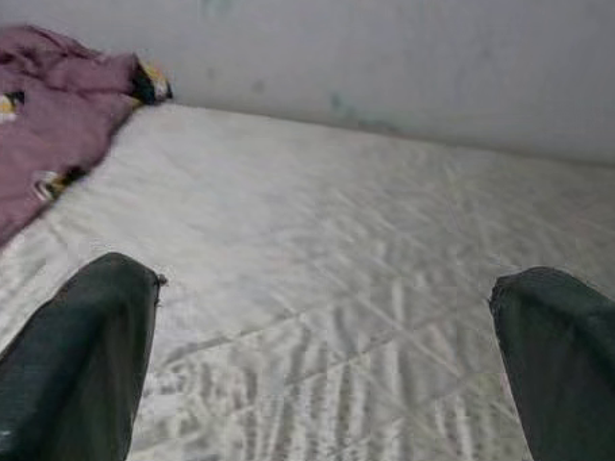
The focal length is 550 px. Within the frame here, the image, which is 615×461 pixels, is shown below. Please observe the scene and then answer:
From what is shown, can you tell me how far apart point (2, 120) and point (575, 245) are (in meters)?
1.098

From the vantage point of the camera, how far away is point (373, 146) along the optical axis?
1.272 meters

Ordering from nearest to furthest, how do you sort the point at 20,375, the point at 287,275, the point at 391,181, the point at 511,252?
the point at 20,375, the point at 287,275, the point at 511,252, the point at 391,181

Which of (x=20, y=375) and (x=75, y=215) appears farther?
(x=75, y=215)

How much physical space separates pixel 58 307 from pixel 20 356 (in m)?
0.011

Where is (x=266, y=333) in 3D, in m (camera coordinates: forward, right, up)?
(0.676, -0.050, -0.128)

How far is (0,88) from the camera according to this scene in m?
1.181

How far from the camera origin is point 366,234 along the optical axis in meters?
0.917

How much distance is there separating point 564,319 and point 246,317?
63.6cm

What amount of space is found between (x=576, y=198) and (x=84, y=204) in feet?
3.132

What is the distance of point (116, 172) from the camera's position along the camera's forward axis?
1014 millimetres

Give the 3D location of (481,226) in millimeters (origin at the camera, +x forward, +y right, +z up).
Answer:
(998, 310, 6)

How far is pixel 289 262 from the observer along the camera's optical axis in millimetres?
818

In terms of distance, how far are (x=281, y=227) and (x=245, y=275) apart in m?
0.153

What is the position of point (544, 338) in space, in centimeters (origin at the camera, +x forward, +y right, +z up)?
(8.6, 3.7, -1.7)

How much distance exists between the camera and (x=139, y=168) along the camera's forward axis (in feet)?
3.416

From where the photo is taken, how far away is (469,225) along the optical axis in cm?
99.2

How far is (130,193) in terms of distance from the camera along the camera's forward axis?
94.9 cm

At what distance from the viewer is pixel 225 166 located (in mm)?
1088

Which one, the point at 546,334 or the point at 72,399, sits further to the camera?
the point at 546,334

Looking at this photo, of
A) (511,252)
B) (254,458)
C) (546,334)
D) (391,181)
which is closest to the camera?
(546,334)

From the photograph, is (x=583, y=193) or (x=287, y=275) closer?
(x=287, y=275)

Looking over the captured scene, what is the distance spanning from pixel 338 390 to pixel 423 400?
0.314ft
